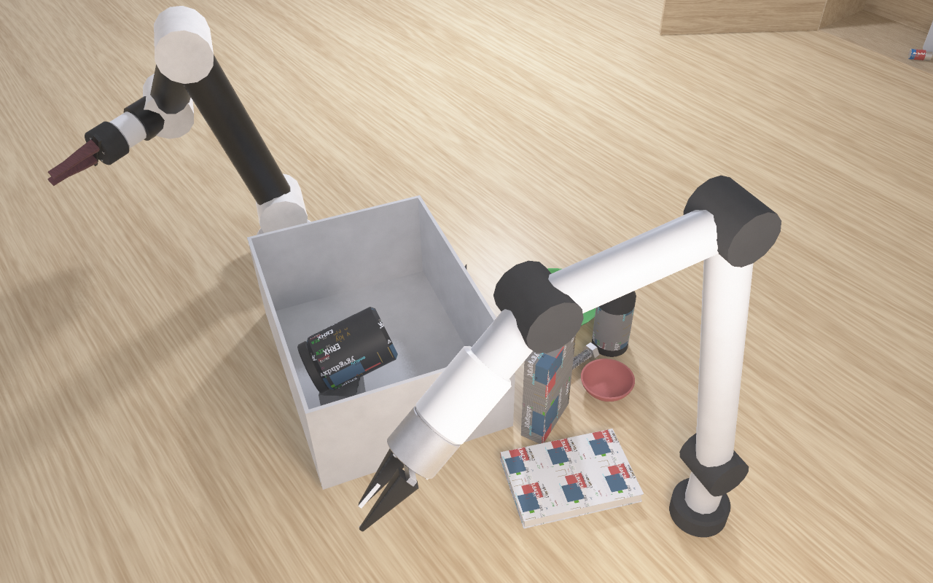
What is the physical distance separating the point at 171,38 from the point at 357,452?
2.211ft

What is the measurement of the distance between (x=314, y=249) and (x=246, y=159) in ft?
0.641

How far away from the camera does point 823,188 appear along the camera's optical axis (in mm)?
1711

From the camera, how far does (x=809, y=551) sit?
3.597 feet

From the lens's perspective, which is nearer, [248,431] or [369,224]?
[248,431]

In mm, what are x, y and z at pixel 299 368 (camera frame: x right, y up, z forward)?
(-274, -127, 1351)

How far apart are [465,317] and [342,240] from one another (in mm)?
260

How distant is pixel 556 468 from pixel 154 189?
42.50 inches

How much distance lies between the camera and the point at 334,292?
148.0 cm

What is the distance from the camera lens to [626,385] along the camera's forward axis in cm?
130.4

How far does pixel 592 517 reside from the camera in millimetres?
1140

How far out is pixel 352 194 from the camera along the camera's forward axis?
1.720 m

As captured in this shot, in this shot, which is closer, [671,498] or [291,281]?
[671,498]

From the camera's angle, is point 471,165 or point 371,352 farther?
point 471,165

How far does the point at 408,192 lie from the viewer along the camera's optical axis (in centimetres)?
172.3

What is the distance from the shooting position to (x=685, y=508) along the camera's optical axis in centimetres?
110.8

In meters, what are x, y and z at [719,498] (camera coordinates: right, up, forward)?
(0.334, -0.274, 1.085)
